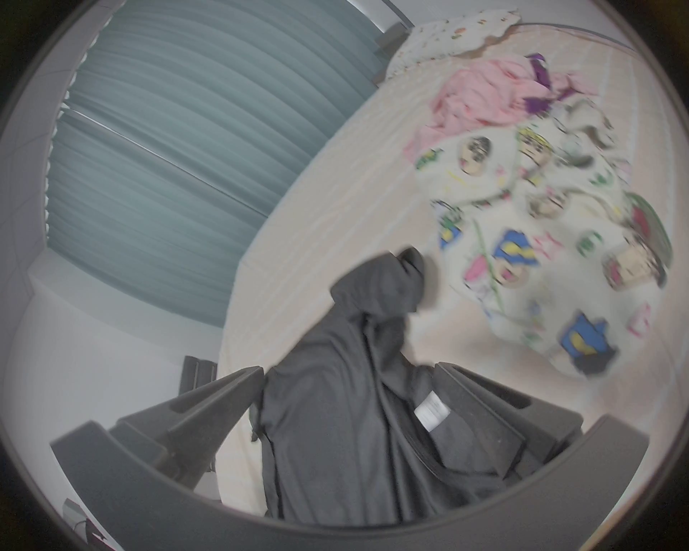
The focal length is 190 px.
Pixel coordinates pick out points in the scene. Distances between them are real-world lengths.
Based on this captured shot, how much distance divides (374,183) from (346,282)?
0.817 feet

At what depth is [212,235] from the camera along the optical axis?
139.1cm

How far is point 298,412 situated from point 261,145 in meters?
1.501

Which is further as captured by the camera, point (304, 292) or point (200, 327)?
point (200, 327)

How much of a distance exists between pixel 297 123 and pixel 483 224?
56.74 inches

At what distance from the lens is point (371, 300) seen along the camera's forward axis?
0.635 feet

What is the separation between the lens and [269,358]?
38.7cm

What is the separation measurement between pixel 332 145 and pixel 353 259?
2.617 feet

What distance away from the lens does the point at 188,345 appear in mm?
1646

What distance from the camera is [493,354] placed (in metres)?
0.126

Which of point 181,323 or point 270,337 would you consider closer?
point 270,337

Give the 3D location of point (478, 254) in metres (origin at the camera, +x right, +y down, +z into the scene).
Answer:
(0.116, -0.019, 0.138)

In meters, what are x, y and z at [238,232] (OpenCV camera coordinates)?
(-0.919, -0.371, 1.455)

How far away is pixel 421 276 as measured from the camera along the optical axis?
0.156 metres

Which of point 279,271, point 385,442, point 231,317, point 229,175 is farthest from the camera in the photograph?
point 229,175

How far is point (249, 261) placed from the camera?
998mm

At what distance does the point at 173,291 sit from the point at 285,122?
6.552 feet

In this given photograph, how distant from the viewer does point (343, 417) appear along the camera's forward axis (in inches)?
7.78

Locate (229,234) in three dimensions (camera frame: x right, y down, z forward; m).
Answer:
(-0.999, -0.360, 1.437)

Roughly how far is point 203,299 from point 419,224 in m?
2.321

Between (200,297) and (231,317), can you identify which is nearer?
(231,317)

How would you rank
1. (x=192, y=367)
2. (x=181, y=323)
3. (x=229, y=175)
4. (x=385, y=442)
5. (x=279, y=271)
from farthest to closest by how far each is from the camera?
(x=181, y=323) → (x=192, y=367) → (x=229, y=175) → (x=279, y=271) → (x=385, y=442)

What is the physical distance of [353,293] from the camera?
9.06 inches
